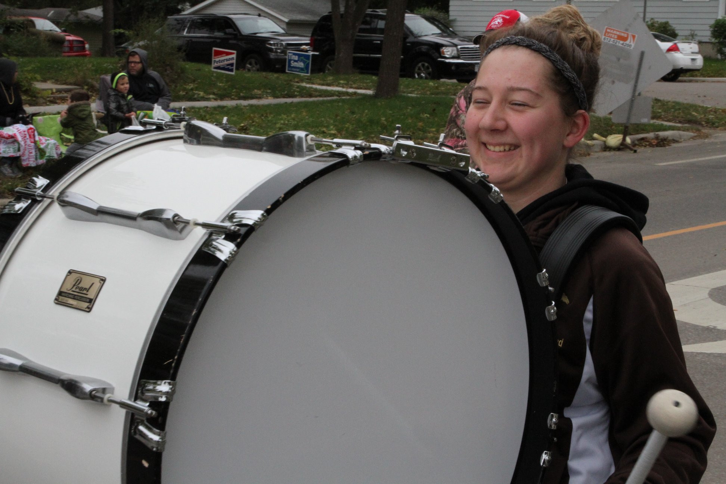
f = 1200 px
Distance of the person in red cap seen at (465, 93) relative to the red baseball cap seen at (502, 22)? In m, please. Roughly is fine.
0.3 m
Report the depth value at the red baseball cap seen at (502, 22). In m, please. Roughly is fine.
4.5 m
